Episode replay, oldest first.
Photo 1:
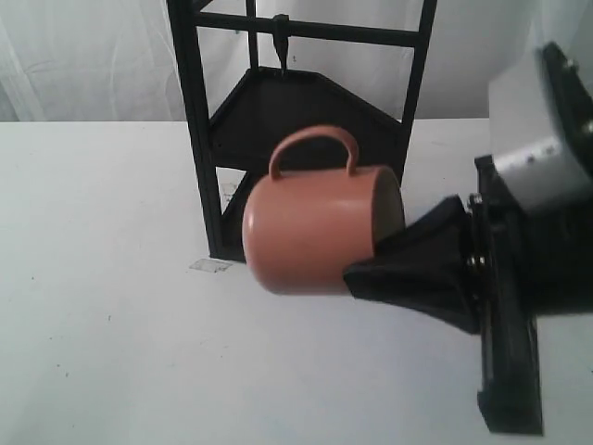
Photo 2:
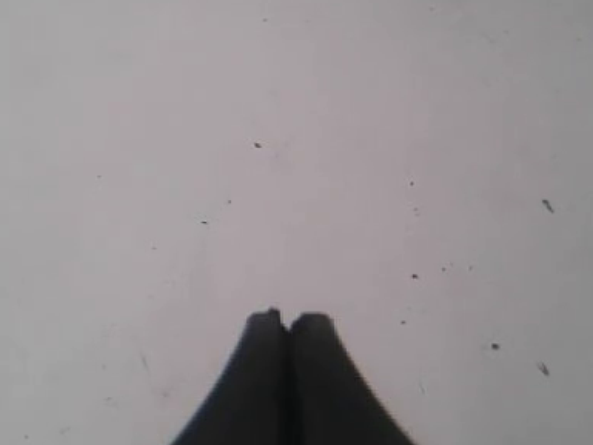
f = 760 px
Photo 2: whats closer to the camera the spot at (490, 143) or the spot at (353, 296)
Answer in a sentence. Measured from the camera, the closer of the spot at (490, 143) and the spot at (353, 296) is the spot at (353, 296).
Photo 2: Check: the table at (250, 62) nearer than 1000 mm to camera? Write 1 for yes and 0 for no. 1
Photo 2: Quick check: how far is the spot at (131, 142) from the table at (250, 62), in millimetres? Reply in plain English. Straight-line distance, the spot at (131, 142) to the table at (250, 62): 88 mm.
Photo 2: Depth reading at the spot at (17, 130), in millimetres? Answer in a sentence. The spot at (17, 130) appears at a camera distance of 422 mm.
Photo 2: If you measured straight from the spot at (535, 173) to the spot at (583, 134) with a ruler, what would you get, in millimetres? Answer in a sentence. The spot at (535, 173) and the spot at (583, 134) sit about 37 mm from each other.
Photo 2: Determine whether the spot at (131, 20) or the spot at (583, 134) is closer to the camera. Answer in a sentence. Between the spot at (131, 20) and the spot at (583, 134), the one closer to the camera is the spot at (583, 134).
